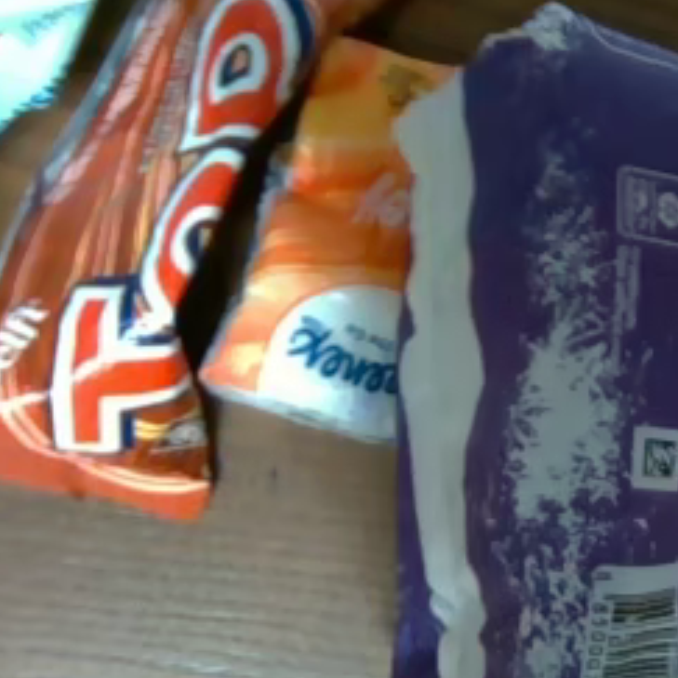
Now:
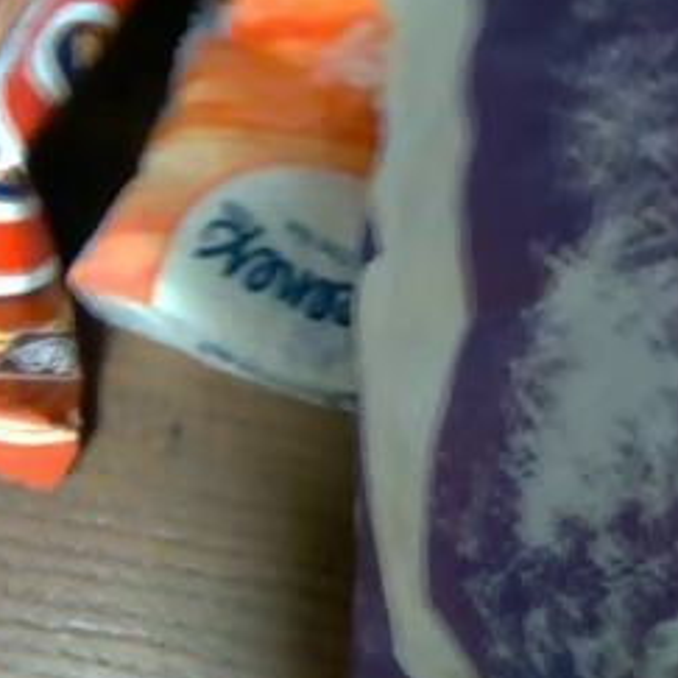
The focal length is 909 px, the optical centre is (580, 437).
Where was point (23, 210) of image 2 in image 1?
[172, 348]
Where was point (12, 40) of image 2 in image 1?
[157, 234]
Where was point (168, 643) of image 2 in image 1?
[282, 623]
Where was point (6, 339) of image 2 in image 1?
[163, 428]
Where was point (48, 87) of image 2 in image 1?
[185, 267]
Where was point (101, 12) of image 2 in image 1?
[213, 212]
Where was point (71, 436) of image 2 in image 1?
[204, 484]
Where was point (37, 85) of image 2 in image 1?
[178, 265]
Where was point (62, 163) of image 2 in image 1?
hidden
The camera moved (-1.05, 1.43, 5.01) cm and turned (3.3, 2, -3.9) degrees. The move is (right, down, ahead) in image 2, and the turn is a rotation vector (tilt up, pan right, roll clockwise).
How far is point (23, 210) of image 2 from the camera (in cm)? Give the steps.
In image 1: (172, 348)
Lens distortion: small
Corrected for the turn = (172, 348) rotated by (-3.3, -2, 3.9) degrees = (141, 371)
Parallax in y = 371 − 210 = 161 px
Pixels from centre = 371 − 437 = -66 px
Depth = (focal length × move down − pixels from centre × move ahead) / parallax = (909 × 1.43 − (-66) × 5.01) / 161 = (1299.87 − (-330.66)) / 161 = 1630.53 / 161 = 10.1 cm
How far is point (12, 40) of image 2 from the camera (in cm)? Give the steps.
In image 1: (157, 234)
Lens distortion: too large to triangulate
Estimated depth ≈ 10.1 cm
